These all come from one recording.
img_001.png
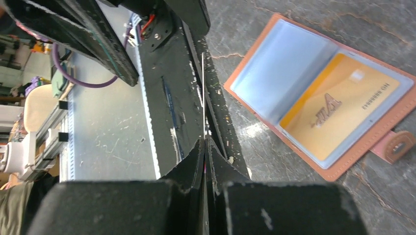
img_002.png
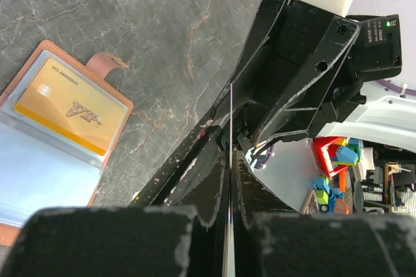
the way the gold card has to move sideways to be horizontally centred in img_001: left.
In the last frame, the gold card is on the left.
